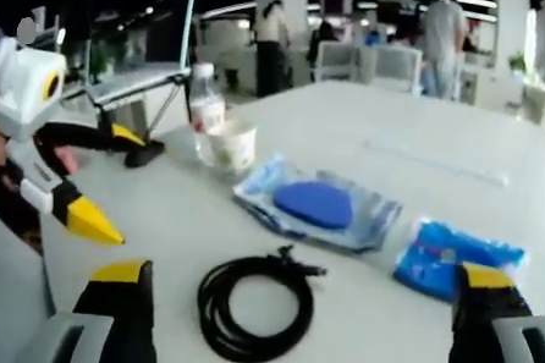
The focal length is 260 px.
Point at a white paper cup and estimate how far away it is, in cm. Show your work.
Pixel: (231, 141)
Opposite edges: (210, 145), (254, 145)
Size in pixels = 254 - 210 = 44 px
Real size ~ 6.7 cm
Depth = focal length * real size / size in pixels = 260 * 6.7 / 44 = 39.6 cm
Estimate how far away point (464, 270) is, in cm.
8.7
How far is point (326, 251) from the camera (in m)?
0.27
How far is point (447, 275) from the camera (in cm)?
20.6
